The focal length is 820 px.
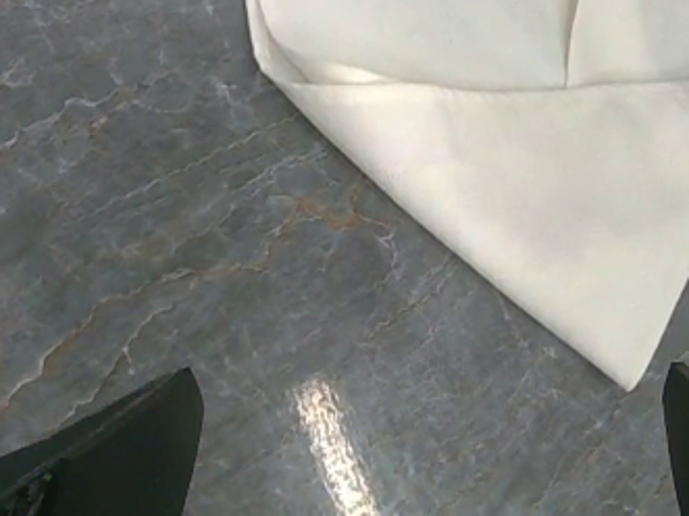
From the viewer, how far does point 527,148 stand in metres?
0.424

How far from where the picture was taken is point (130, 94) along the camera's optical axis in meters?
0.366

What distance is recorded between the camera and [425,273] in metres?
0.397

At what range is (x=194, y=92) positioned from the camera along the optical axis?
376 mm

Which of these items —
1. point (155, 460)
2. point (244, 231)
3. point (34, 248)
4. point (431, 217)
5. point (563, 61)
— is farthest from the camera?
point (563, 61)

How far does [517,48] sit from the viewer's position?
0.434m

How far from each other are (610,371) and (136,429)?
34.5 cm

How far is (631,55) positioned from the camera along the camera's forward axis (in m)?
0.457

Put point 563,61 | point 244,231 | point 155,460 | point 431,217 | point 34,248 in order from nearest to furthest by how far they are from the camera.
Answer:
point 155,460 → point 34,248 → point 244,231 → point 431,217 → point 563,61

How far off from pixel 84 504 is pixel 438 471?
0.977ft

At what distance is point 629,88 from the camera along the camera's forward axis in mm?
451

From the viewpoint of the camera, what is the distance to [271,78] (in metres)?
0.385

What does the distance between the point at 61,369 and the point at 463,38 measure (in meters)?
0.251

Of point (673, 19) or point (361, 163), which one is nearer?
point (361, 163)

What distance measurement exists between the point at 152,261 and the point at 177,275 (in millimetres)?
12

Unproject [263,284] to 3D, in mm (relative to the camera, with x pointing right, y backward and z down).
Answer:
(-35, -371, 12)

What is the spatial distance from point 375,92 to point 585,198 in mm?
128

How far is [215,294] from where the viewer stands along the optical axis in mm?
364

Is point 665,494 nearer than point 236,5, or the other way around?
point 236,5

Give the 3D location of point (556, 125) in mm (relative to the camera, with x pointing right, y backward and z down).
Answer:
(114, -432, -71)

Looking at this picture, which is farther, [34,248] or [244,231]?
[244,231]

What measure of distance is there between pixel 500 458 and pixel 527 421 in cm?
2.4

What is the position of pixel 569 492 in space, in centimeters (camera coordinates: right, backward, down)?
(11.5, -40.4, 12.0)
